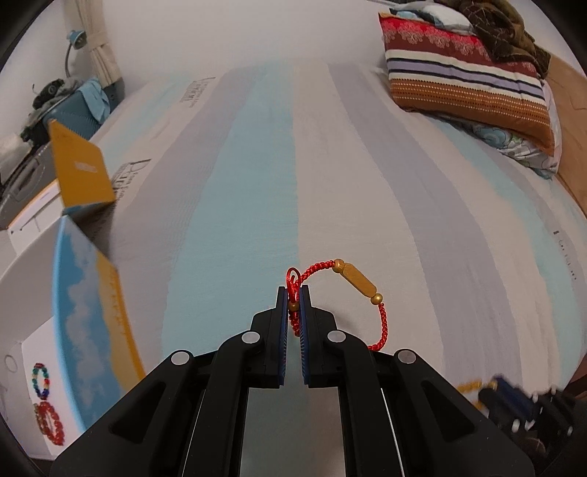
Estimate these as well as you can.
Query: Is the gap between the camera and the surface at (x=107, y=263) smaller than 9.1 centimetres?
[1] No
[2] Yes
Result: 1
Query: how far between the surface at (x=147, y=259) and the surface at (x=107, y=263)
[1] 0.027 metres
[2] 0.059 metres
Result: 2
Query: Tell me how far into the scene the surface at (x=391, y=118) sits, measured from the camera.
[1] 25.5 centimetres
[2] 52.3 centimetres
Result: 2
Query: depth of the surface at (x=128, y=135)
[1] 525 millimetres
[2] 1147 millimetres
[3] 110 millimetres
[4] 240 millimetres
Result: 1
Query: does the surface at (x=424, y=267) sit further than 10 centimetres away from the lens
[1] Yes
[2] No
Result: 1
